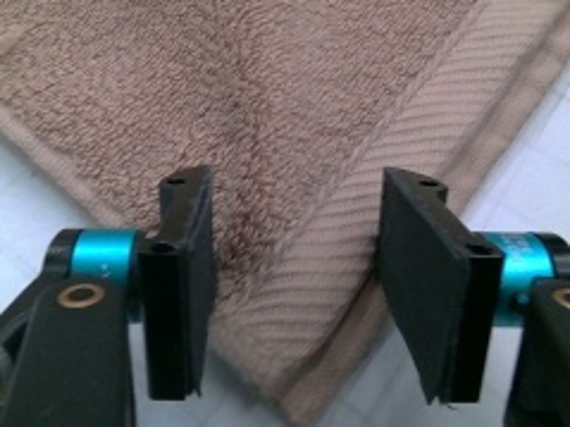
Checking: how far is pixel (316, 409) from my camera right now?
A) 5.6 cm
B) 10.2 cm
B
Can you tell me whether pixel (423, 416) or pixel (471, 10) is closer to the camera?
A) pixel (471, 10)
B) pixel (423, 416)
B
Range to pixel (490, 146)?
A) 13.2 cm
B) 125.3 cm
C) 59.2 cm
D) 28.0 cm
A
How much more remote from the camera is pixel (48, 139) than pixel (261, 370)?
2.0 cm.
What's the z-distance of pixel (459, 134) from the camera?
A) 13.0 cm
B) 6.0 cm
A
